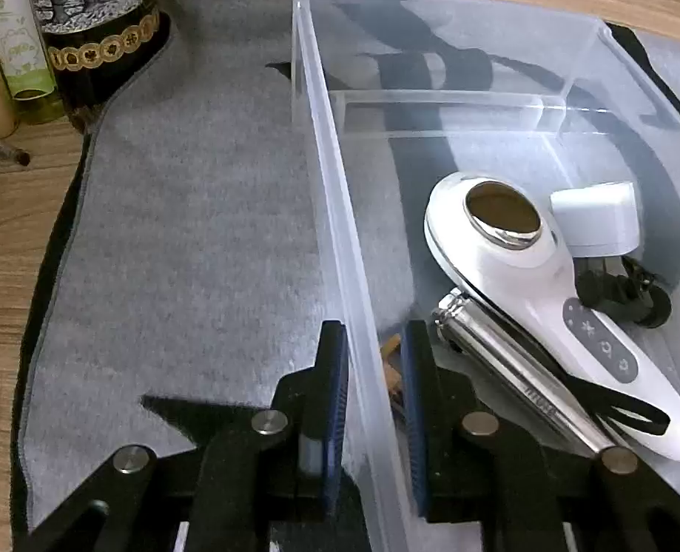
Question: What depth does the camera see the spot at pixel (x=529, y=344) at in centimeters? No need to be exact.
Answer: Approx. 15 cm.

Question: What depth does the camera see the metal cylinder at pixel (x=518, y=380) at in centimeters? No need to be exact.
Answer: Approx. 15 cm.

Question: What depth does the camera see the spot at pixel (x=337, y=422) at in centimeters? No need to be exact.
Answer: Approx. 8 cm.

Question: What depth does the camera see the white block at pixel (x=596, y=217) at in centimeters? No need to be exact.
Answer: Approx. 17 cm.

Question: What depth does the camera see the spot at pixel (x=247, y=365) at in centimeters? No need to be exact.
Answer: Approx. 16 cm.

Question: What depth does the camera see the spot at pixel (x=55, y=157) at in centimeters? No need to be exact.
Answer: Approx. 22 cm.

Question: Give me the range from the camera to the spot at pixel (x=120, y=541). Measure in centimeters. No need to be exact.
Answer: Approx. 5 cm.

